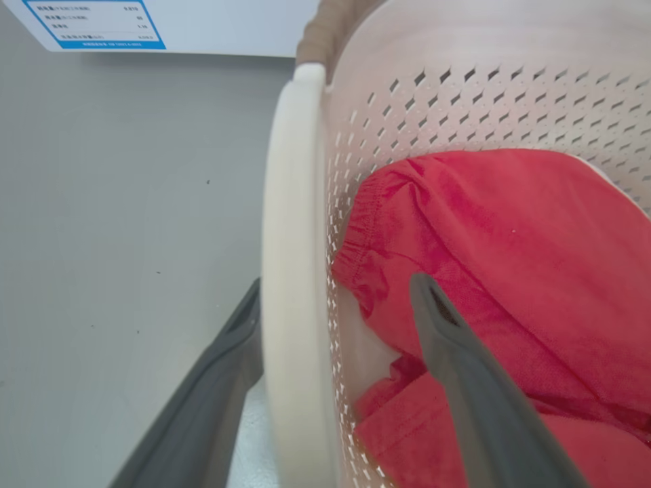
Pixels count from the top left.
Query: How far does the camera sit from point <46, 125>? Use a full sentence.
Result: The photo places point <46, 125> at a depth of 236 mm.
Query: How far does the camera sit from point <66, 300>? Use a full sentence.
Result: The photo places point <66, 300> at a depth of 210 mm.
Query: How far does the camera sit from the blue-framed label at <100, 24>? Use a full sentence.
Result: The photo places the blue-framed label at <100, 24> at a depth of 196 mm.
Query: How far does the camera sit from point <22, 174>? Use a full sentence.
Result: The photo places point <22, 174> at a depth of 227 mm.
